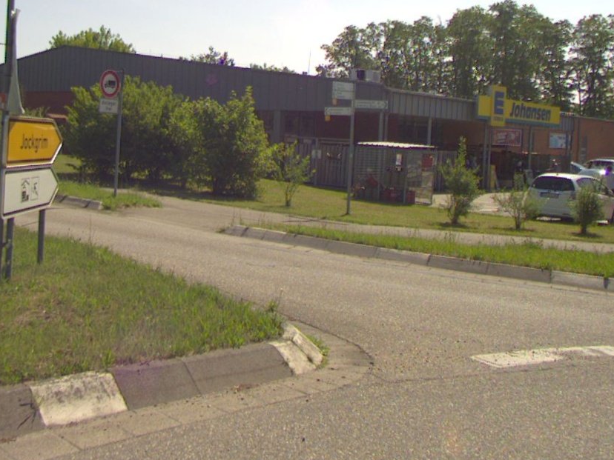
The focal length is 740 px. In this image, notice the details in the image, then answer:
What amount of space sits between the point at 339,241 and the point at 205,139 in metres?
11.3

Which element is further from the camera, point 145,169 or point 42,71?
point 42,71

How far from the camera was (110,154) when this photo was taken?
2312 centimetres

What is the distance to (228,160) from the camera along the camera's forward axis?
70.4ft

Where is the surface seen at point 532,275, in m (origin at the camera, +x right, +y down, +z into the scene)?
(2.89, 0.53, 10.53)

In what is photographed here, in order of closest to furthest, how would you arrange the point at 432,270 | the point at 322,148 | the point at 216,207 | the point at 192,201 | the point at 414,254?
the point at 432,270, the point at 414,254, the point at 216,207, the point at 192,201, the point at 322,148

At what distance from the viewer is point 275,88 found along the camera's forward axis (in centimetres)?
3655

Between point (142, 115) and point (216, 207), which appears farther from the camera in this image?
point (142, 115)

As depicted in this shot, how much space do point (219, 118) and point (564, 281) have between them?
1329 centimetres

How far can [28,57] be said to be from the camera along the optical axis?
49.6 meters

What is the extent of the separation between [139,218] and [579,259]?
23.6ft

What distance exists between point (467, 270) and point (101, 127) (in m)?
16.3

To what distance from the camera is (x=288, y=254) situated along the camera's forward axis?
10.3 metres

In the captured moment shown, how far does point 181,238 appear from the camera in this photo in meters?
10.9

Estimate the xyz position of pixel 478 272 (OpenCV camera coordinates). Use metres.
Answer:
(2.20, 0.51, 10.42)

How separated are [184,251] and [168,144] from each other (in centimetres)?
1404

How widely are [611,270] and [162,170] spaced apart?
16.5 m

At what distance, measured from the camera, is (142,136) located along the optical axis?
2276 centimetres

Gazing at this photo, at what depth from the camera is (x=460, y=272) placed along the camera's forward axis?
33.5 feet

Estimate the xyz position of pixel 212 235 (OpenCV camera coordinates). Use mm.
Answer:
(-1503, 100, 11660)

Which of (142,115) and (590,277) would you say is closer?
(590,277)

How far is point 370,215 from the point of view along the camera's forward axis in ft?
62.5

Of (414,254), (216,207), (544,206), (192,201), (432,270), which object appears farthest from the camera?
(544,206)
